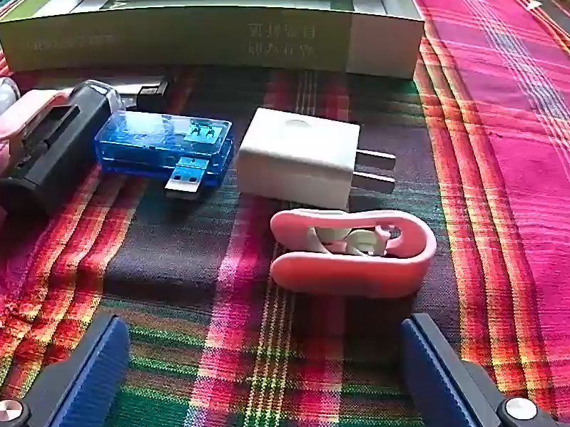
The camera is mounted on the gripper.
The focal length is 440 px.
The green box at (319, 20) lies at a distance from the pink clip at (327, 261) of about 133 millimetres.
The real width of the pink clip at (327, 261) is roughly 24 millimetres.
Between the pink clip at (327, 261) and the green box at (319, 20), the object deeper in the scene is the green box.
